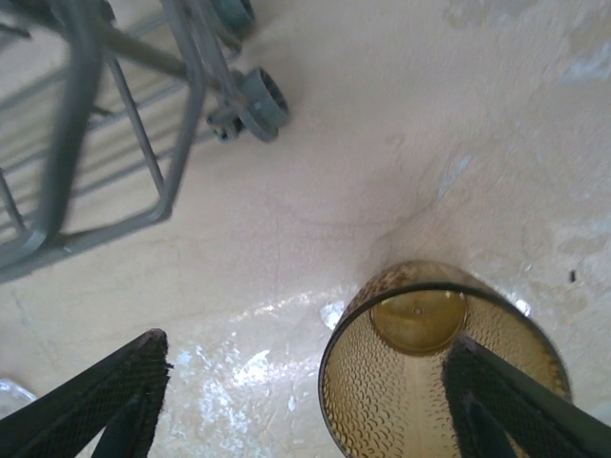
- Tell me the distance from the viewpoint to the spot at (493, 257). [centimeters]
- Roughly 17.3 cm.
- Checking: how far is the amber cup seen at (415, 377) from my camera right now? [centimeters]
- Roughly 17.7 cm.
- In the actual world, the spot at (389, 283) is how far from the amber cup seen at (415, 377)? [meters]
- Roughly 0.082 m.
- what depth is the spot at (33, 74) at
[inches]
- Roughly 8.6 in.
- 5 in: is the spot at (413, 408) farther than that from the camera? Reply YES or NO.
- YES.
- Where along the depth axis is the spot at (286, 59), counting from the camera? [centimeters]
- Roughly 18.6 cm.
